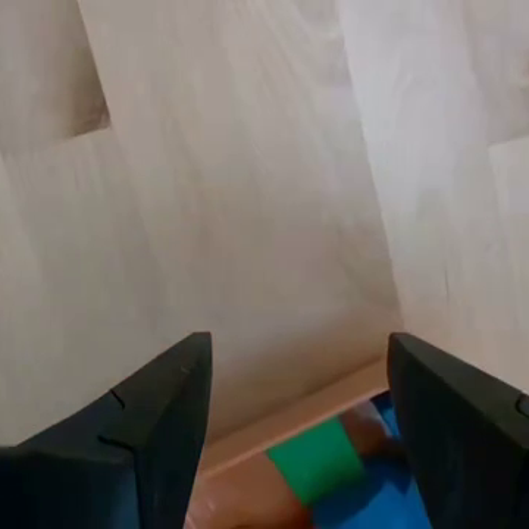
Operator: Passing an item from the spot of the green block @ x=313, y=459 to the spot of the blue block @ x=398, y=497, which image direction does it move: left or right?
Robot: Right.
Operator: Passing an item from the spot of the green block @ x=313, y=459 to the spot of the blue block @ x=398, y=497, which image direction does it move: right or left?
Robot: Right.
